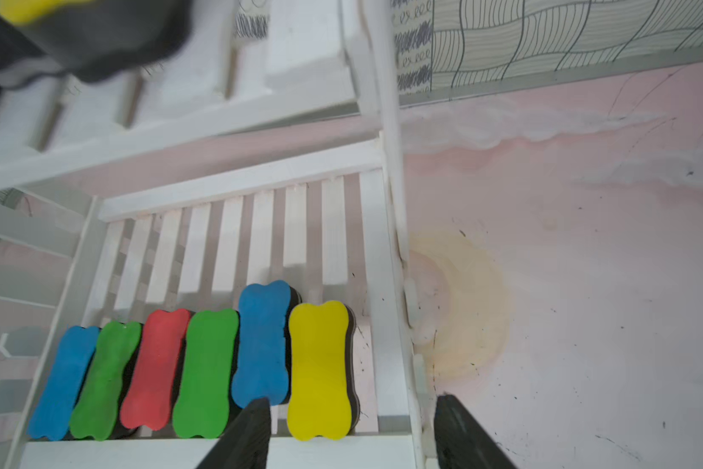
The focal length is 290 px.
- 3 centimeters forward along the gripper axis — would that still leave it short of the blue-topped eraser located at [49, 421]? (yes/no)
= yes
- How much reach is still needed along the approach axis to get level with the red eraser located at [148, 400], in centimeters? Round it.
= 6
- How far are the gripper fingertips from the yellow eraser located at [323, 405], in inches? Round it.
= 3
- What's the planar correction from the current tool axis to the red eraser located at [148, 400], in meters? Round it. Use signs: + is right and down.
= [-0.13, 0.08]
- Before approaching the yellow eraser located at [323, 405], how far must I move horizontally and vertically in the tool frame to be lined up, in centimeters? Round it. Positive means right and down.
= [-2, 6]
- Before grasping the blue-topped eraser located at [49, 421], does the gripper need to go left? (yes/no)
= yes
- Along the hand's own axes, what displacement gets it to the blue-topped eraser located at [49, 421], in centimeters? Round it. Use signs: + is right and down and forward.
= [-21, 10, 6]
